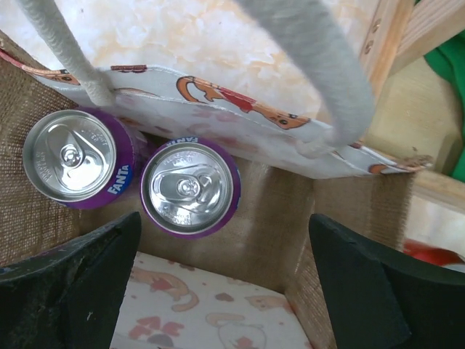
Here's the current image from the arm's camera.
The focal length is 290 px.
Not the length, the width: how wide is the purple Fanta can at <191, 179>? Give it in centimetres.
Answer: 5.8 centimetres
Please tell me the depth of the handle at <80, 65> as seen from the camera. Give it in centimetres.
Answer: 11.5 centimetres
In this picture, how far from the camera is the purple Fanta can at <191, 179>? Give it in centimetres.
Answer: 16.6 centimetres
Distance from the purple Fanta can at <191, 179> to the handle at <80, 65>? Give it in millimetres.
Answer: 79 millimetres
